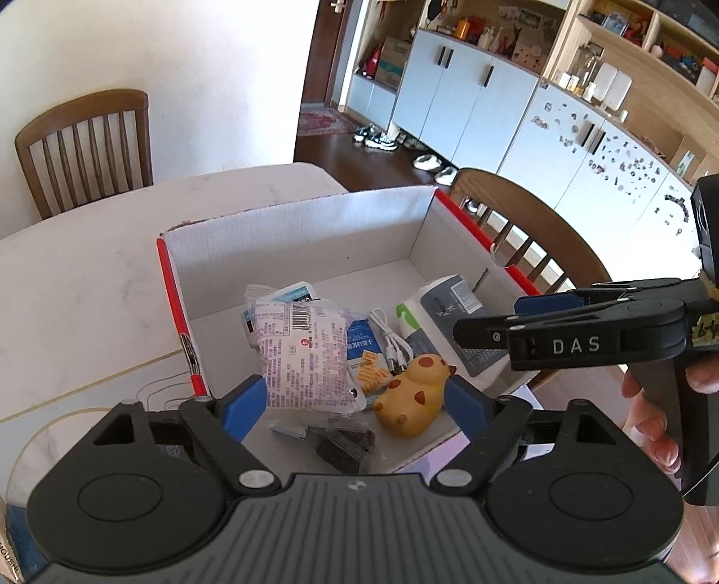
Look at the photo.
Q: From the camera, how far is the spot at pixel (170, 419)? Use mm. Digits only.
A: 82
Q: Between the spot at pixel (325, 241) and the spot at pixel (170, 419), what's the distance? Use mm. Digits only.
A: 254
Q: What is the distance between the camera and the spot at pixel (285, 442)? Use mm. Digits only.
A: 247
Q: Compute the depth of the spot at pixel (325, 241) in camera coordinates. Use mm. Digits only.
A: 318
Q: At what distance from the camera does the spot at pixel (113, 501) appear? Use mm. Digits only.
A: 43
